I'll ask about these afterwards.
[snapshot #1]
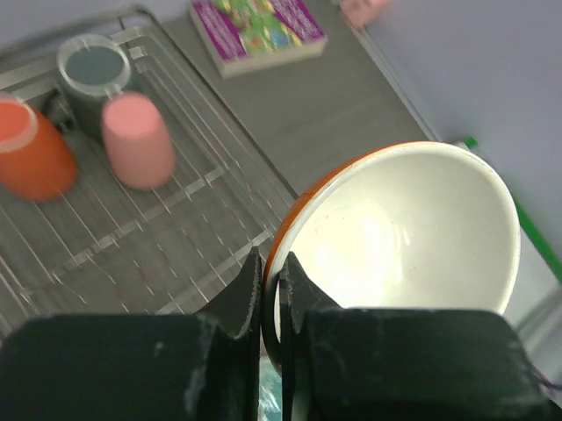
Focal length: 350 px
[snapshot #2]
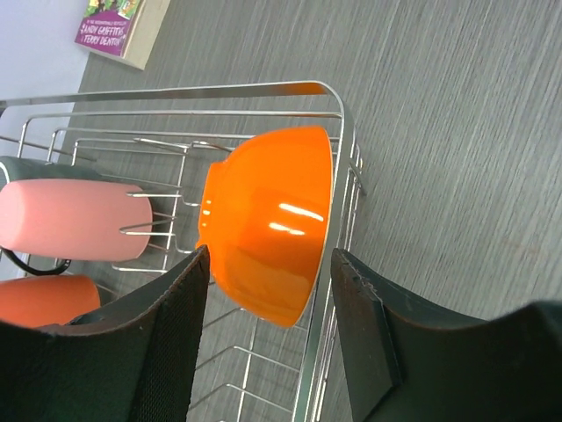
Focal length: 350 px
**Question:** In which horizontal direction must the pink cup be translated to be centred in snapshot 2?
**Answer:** Right

